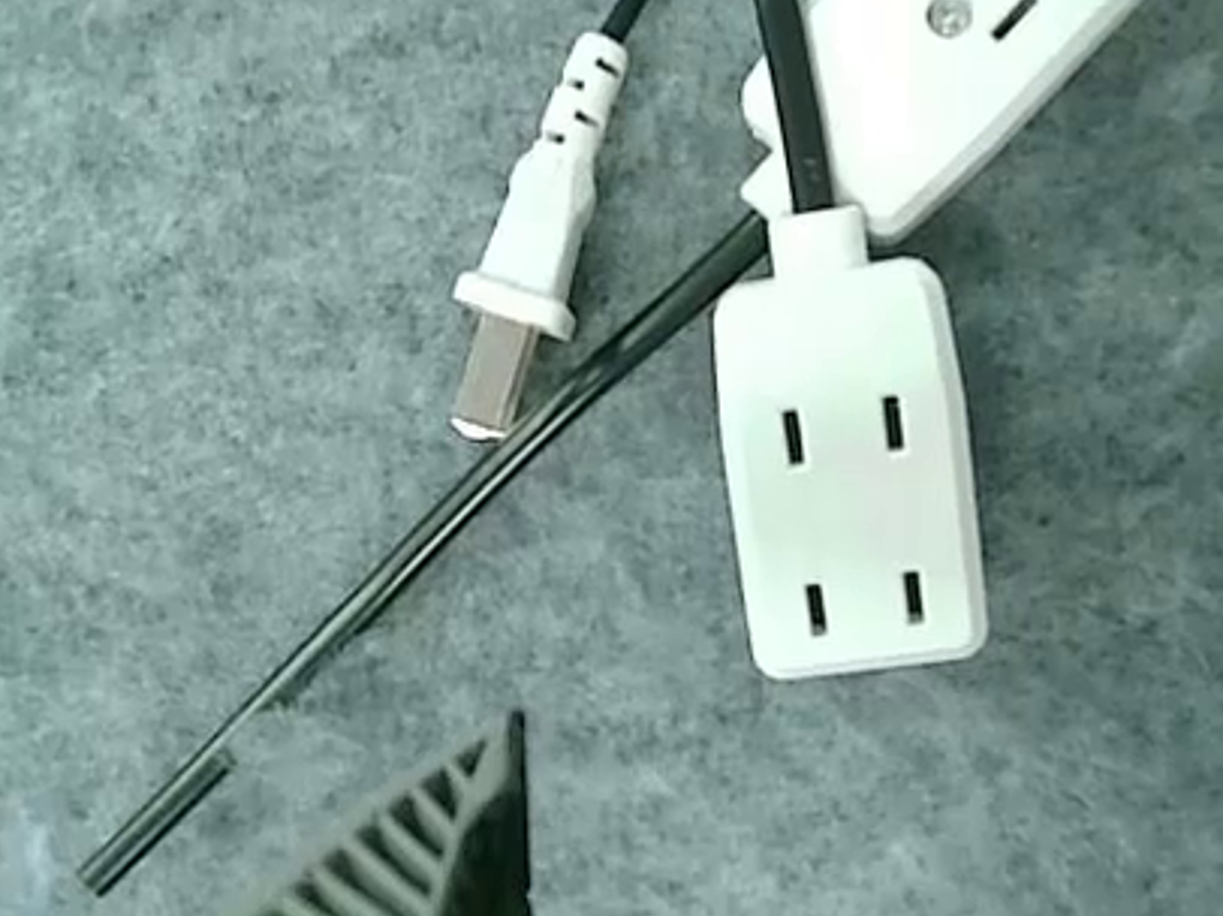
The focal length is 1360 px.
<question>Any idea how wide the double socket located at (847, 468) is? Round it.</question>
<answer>Around 3 cm across.</answer>
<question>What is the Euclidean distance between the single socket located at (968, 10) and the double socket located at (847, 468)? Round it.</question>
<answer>Around 6 cm.</answer>
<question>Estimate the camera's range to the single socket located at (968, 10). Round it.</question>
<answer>Around 17 cm.</answer>
